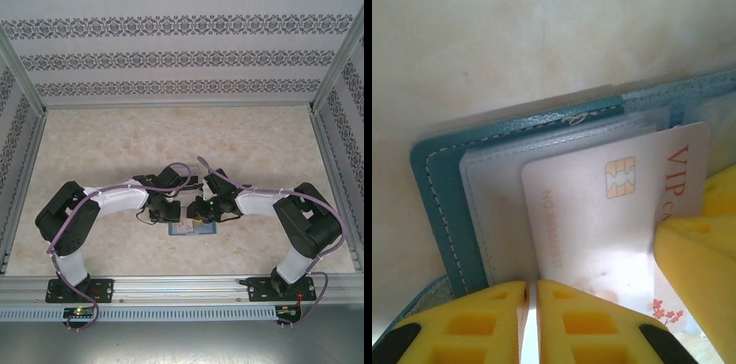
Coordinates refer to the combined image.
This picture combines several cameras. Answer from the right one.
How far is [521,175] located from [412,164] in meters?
0.027

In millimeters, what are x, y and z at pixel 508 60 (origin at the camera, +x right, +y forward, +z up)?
(-11, 71, 29)

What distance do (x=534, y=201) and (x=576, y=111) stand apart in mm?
26

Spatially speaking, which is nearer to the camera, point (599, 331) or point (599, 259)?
point (599, 331)

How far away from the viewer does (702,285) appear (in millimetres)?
79

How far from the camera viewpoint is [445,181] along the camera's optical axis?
2.78 inches

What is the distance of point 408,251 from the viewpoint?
0.078m

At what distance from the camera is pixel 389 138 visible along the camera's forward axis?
6.6 cm

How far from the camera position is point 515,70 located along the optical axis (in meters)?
0.073

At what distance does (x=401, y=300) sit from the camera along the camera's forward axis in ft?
0.271

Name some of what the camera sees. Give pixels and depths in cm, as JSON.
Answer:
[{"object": "card holder", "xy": [437, 205], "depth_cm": 7.3}]

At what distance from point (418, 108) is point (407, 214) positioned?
28 mm

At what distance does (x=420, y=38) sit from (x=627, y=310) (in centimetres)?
7.7

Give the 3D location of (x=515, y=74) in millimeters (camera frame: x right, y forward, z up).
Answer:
(-9, 73, 26)

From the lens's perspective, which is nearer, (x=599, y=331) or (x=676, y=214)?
(x=599, y=331)

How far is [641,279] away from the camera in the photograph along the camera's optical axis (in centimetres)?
10.5

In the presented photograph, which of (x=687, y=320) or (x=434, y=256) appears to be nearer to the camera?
(x=434, y=256)

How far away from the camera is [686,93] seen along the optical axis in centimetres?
9.3
